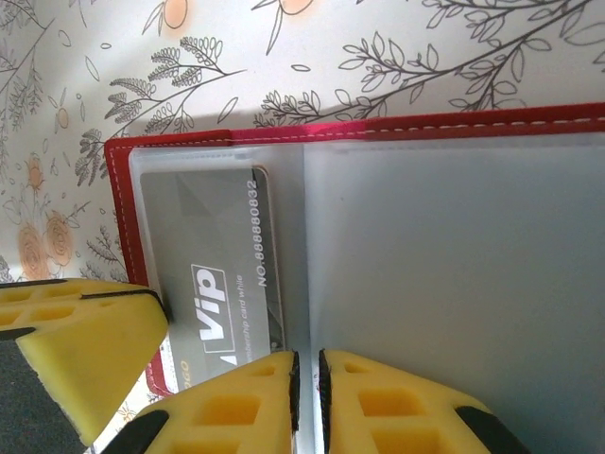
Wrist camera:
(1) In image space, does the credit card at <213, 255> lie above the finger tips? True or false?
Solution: true
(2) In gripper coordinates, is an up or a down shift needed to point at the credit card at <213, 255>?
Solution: up
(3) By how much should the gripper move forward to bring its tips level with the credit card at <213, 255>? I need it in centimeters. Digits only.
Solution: 2
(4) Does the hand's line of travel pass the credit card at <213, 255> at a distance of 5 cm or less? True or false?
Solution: true
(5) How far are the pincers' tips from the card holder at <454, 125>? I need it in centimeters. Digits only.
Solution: 7
